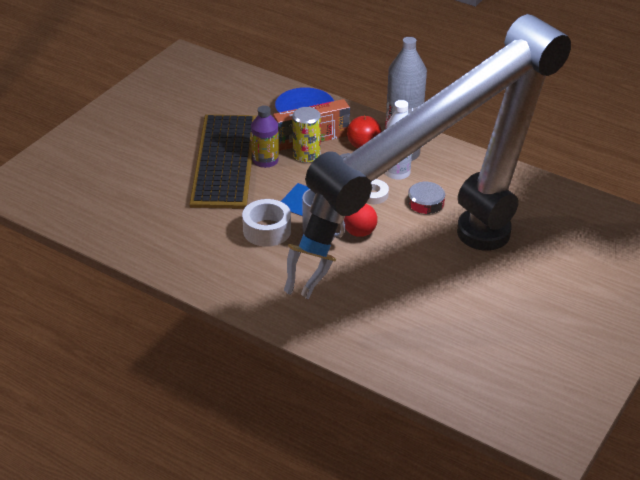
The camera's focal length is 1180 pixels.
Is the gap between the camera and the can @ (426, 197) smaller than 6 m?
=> Yes
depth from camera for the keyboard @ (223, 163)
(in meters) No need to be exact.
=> About 2.8 m
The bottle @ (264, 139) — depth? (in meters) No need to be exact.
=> About 2.8 m
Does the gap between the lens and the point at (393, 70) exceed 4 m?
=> No
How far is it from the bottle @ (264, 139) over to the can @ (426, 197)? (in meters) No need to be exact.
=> About 0.4 m
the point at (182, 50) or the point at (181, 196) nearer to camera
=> The point at (181, 196)
